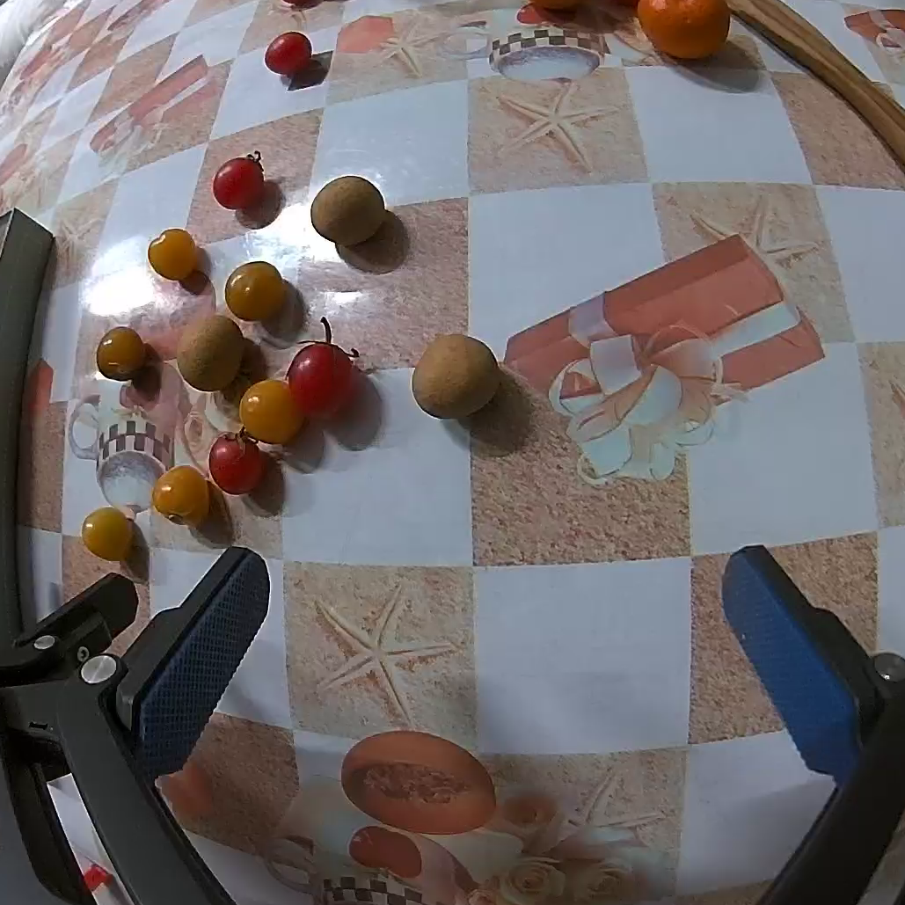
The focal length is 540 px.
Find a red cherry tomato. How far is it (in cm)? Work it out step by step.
Position in the image: (323, 375)
Opposite edges: (300, 408), (342, 349)
Size in pixels = √((342 − 300)² + (408 − 349)²) = 72 px
True size ≈ 2.3 cm
Distance from the camera = focal length × true size / size in pixels = 540 × 2.3 / 72 = 17.2 cm
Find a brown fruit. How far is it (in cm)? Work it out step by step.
Position in the image: (455, 375)
Opposite edges: (438, 417), (474, 338)
Size in pixels = √((474 − 438)² + (417 − 338)²) = 87 px
True size ≈ 2.5 cm
Distance from the camera = focal length × true size / size in pixels = 540 × 2.5 / 87 = 15.5 cm
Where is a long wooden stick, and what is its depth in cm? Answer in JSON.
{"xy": [743, 5], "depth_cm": 18.0}
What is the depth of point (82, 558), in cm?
18.3
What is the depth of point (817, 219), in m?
0.165
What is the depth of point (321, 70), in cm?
21.7
